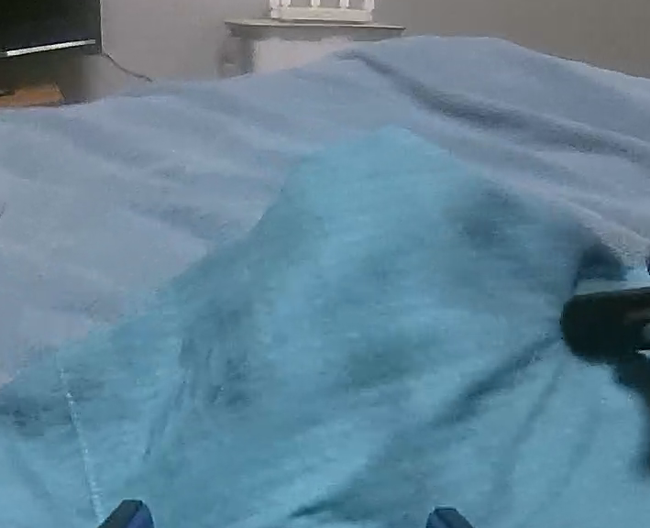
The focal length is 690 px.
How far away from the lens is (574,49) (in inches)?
88.43

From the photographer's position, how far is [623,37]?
2313mm

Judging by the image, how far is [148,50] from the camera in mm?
1704

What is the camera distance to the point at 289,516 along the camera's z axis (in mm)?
135

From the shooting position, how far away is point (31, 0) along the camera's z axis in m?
1.44

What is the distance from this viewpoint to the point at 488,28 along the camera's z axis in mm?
2084

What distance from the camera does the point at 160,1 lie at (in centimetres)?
166.8

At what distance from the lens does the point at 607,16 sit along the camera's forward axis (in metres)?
2.25
